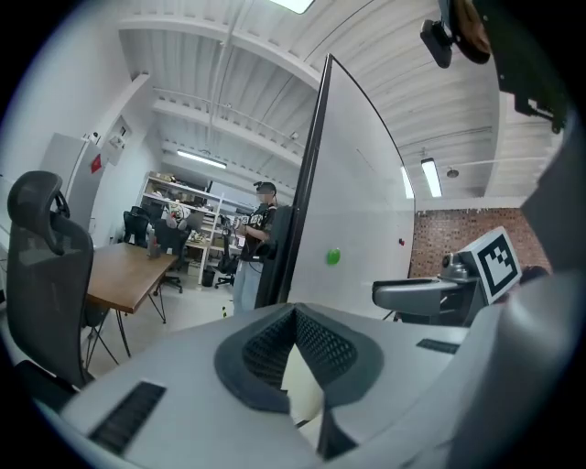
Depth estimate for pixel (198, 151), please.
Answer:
3186 millimeters
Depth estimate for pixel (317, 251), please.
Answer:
225 millimeters
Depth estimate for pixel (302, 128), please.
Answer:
2095 millimeters
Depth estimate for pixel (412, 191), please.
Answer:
953 millimeters
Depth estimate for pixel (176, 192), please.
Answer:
3245 millimeters
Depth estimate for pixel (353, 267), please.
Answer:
307 millimeters
